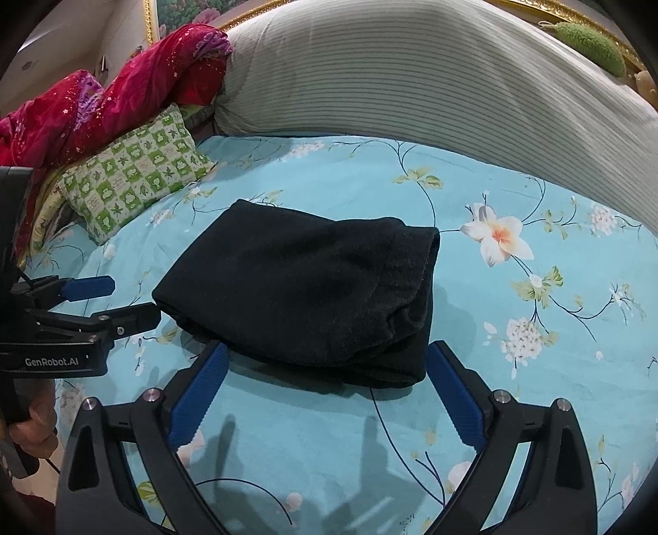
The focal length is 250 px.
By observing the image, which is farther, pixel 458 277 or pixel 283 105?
pixel 283 105

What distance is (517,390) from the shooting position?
0.508 ft

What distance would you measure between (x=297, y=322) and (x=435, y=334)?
0.13 metres

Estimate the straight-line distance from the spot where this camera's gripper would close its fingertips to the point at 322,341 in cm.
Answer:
3.9

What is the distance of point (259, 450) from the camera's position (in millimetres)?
157

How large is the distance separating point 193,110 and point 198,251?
571 mm

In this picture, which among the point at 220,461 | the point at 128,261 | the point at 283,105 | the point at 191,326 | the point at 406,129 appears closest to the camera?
the point at 220,461

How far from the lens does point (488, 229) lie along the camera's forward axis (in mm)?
292

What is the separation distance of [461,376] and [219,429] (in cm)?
18.7

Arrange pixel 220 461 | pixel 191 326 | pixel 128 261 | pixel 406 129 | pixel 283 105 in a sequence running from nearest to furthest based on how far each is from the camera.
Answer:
pixel 220 461 → pixel 191 326 → pixel 128 261 → pixel 406 129 → pixel 283 105

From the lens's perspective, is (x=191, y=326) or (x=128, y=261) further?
(x=128, y=261)

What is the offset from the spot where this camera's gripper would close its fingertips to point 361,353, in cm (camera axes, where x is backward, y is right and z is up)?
(-2.8, 2.2, -1.6)

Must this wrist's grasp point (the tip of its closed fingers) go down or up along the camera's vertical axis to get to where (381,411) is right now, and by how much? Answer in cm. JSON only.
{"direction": "down", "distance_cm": 7.0}

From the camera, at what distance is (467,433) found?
6.9 centimetres

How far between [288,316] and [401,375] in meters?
0.09

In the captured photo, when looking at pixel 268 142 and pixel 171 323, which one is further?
pixel 268 142

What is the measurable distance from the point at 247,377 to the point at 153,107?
2.154 ft

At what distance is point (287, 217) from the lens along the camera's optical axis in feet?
0.80

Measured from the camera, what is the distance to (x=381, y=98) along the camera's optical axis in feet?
1.25

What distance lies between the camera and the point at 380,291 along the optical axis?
0.574 ft

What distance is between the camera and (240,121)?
0.58 m

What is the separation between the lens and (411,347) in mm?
162

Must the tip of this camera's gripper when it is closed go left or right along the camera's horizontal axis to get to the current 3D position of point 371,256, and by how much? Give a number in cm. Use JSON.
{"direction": "right", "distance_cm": 3.2}

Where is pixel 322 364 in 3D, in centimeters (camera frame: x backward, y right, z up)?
(-16.6, -0.3, -6.3)

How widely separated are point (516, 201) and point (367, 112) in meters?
0.31

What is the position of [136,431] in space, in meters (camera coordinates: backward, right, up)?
(-0.050, -0.059, -0.049)

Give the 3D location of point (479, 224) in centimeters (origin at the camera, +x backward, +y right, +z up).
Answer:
(-29.8, 21.1, 6.7)
